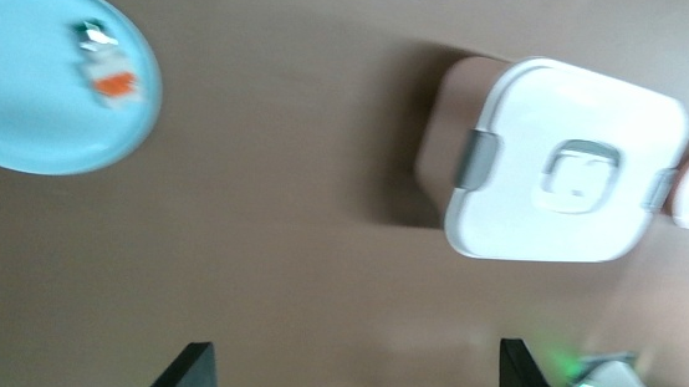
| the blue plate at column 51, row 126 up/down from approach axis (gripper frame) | 3.0 in up |
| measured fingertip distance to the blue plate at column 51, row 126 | 17.7 in |
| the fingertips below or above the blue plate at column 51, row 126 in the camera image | below |
